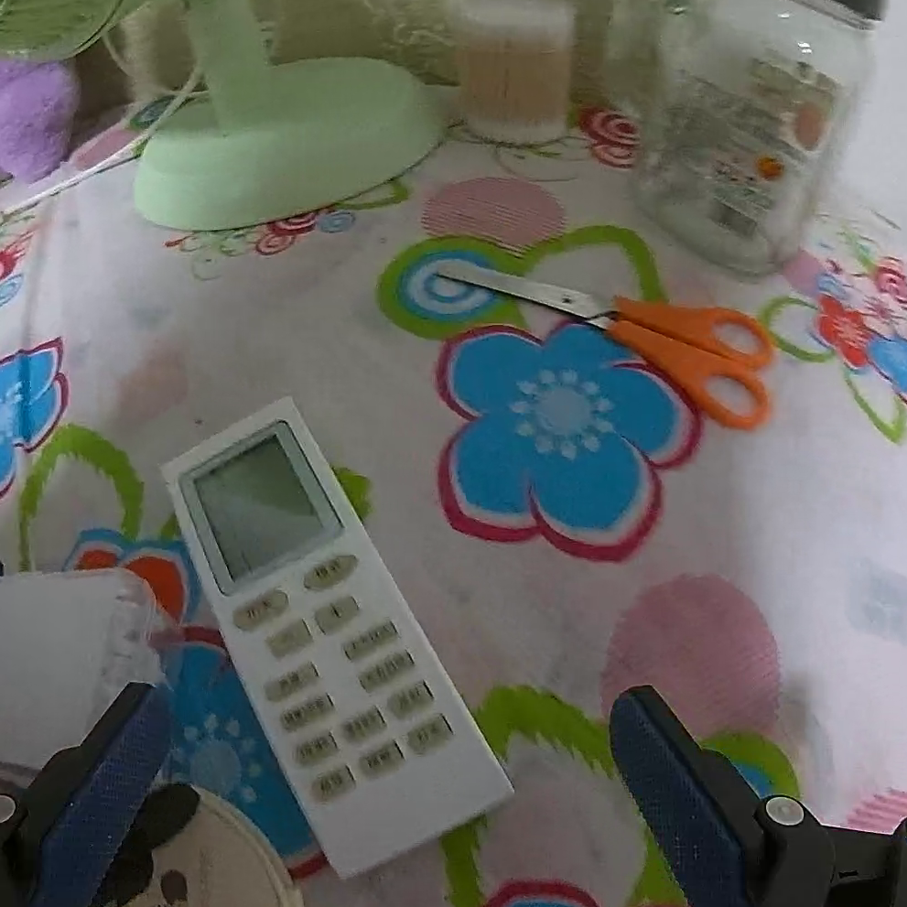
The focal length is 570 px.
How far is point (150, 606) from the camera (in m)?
0.131
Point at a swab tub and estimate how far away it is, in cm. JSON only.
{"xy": [511, 64], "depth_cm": 18.4}
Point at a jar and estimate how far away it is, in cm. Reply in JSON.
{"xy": [750, 116], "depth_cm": 11.5}
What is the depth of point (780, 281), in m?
0.176
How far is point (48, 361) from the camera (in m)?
0.204
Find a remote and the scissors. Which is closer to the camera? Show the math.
Remote: at (339, 640), depth ≈ 12.6 cm
Scissors: at (649, 329), depth ≈ 17.0 cm
Depths: 12.6 < 17.0
Closer to the camera: remote
